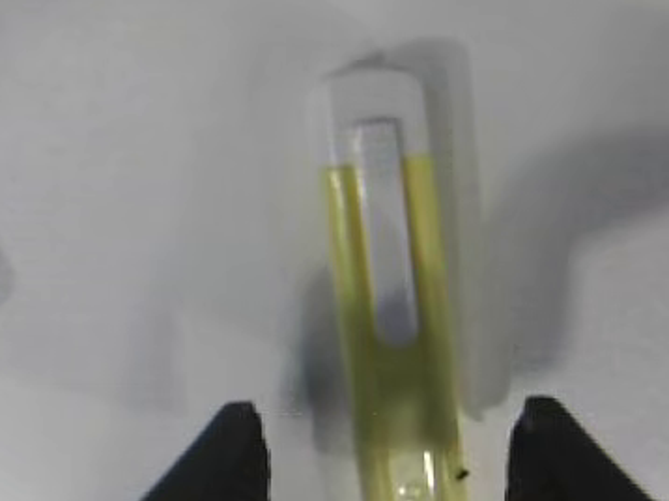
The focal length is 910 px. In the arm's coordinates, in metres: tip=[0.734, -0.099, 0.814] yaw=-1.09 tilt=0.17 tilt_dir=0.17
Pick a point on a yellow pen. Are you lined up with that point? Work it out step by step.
Yellow pen: pixel (402, 440)
Going straight down, the gripper lands at: (376, 384)
Offset right in the picture ~ 0.004 m
Offset up in the picture ~ -0.009 m
Picture right, in the arm's axes = (cos(yaw), sin(yaw)) = (cos(-1.09), sin(-1.09)) = (0.462, -0.887)
Picture up, in the arm's axes = (-sin(yaw), cos(yaw)) = (0.887, 0.462)
Move = offset right * picture right + offset up * picture up = 0.004 * (0.462, -0.887) + (-0.009) * (0.887, 0.462) = (-0.006, -0.008) m
Target = tip + move = (0.734, -0.099) + (-0.006, -0.008) = (0.728, -0.107) m
Distance to move = sqrt((-0.006)**2 + (-0.008)**2) = 0.010 m
Lined up (within 0.02 m)? 0.010 < 0.02, so yes
